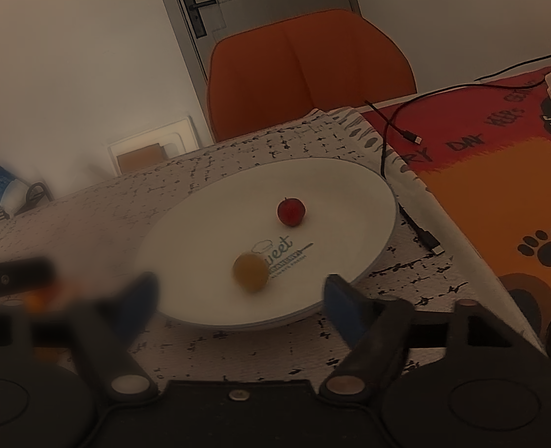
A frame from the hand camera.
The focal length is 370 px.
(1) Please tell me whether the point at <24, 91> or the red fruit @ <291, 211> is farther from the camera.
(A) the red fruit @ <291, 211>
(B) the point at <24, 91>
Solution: (B)
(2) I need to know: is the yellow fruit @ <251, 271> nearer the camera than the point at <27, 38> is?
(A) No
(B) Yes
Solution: (B)
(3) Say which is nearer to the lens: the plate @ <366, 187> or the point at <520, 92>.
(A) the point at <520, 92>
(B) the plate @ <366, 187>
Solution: (B)
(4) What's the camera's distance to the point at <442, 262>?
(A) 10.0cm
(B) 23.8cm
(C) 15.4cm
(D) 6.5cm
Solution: (B)
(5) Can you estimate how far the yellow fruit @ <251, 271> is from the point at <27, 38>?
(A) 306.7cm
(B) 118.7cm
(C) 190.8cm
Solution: (C)
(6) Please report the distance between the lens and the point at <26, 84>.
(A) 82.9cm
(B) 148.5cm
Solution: (B)
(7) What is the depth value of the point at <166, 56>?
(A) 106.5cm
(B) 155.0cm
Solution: (B)
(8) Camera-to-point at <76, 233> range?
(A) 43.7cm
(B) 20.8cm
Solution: (A)
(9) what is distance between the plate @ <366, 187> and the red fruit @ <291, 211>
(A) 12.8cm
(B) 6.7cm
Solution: (B)
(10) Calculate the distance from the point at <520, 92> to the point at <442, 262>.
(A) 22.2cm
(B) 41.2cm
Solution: (B)
